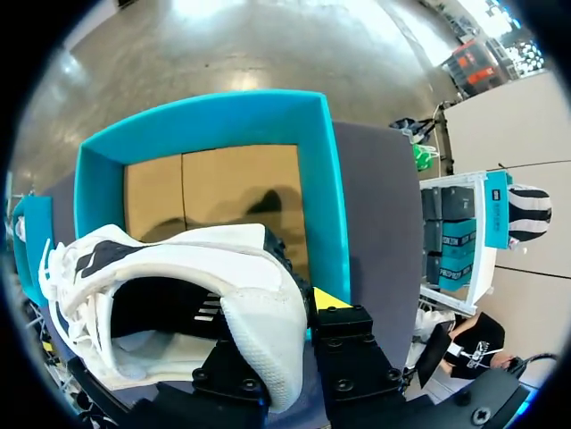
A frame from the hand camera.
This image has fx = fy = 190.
1. Range to the spot at pixel (x=364, y=80), in millimetres? Use a full sentence.
The z-distance from the camera to the spot at pixel (x=364, y=80) is 1272 millimetres.
2. Report the depth value at the spot at pixel (x=400, y=145). (Unit: millimetres) Use a full sentence.
Measured from the camera, the spot at pixel (x=400, y=145) is 391 millimetres away.
3. Determine whether the spot at pixel (x=376, y=86) is positioned at a distance of less than 2000 millimetres from the camera. (Y/N)
Y.
4. How far off is the spot at pixel (x=284, y=166) from whoever took this picture, in millimetres? Use a full sentence.
From the viewpoint of this photo, the spot at pixel (x=284, y=166) is 320 millimetres away.
5. i need the depth for the spot at pixel (x=157, y=149)
(Unit: millimetres) Use a full sentence.
The estimated depth of the spot at pixel (x=157, y=149) from the camera is 233 millimetres.
6. Along the viewing direction, how far away is the spot at pixel (x=307, y=268), in millimetres? Use a full sentence.
In camera coordinates, the spot at pixel (x=307, y=268) has a depth of 334 millimetres.
7. Can you estimate how far the spot at pixel (x=393, y=354) is from the spot at pixel (x=400, y=145), in millimetres? Use a full sentence.
The spot at pixel (x=393, y=354) lies at a distance from the spot at pixel (x=400, y=145) of about 594 millimetres.
8. how far is the spot at pixel (x=284, y=166) from the spot at pixel (x=376, y=86) in real life
(Unit: millimetres) Use a full sentence.
In the real scene, the spot at pixel (x=376, y=86) and the spot at pixel (x=284, y=166) are separated by 1672 millimetres, point to point.
